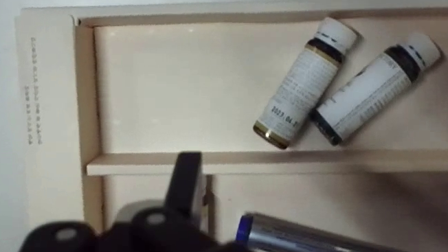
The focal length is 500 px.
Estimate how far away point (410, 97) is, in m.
0.298
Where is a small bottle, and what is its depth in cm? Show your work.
Pixel: (312, 73)
Edges: (268, 141), (343, 24)
Size in the image = √((343 − 268)² + (141 − 24)²) = 139 px
Physical size ≈ 7.7 cm
Distance from the camera = focal length × physical size / size in the image = 500 × 7.7 / 139 = 27.7 cm
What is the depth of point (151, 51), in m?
0.307
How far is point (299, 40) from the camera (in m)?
0.299
